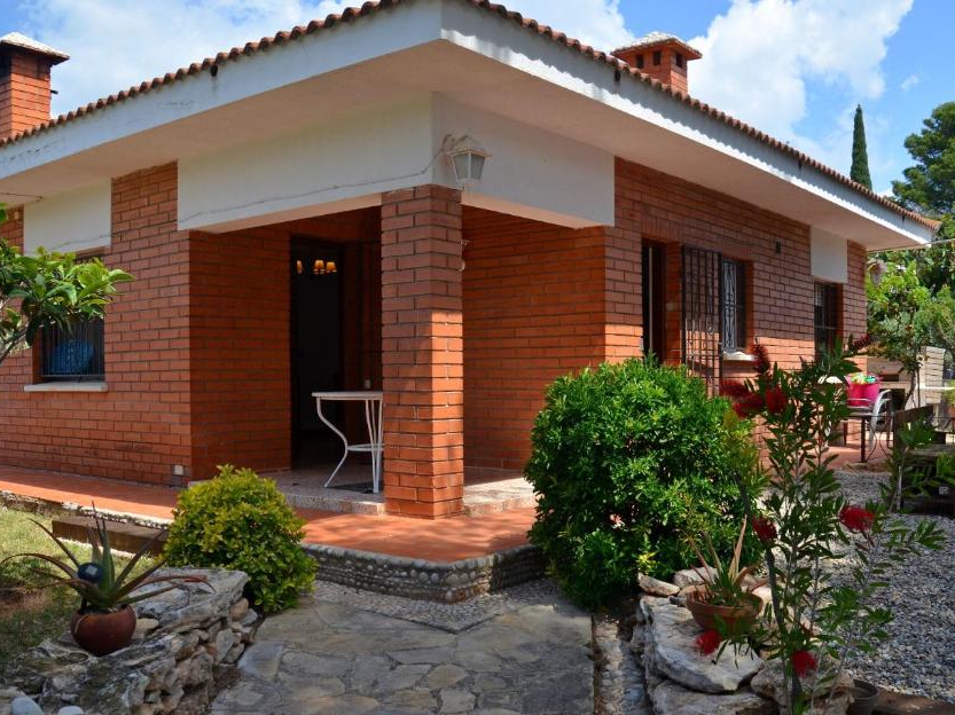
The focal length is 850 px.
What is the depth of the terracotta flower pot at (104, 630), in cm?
324.4
